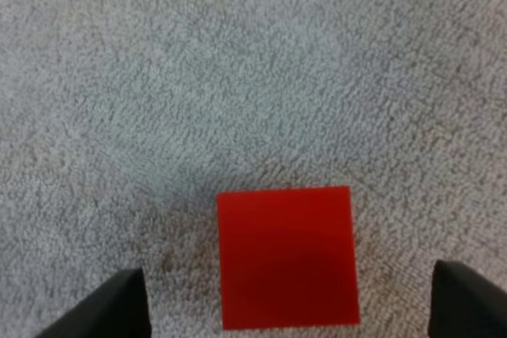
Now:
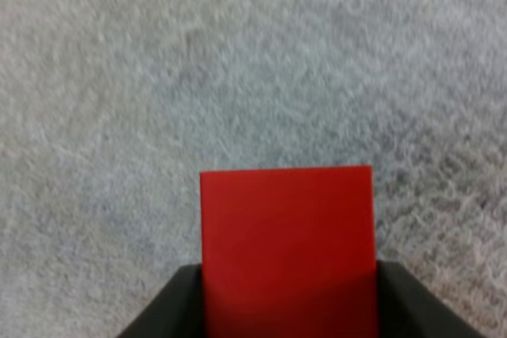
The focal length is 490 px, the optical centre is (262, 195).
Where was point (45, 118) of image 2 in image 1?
out of view
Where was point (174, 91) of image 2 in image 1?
out of view
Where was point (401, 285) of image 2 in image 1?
on the gripper
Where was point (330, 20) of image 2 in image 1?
out of view
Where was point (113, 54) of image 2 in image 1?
out of view
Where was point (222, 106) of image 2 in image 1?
out of view
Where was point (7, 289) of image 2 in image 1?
out of view
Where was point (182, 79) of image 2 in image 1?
out of view
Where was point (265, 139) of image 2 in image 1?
out of view
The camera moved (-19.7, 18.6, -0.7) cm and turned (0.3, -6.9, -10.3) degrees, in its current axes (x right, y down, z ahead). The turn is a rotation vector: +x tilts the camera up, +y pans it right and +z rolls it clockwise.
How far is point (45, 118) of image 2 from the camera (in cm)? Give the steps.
Match in image 1: out of view, so can't triangulate
Estimated depth ≈ 21.1 cm
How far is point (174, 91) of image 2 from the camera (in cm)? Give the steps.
Match in image 1: out of view, so can't triangulate
Estimated depth ≈ 20.4 cm
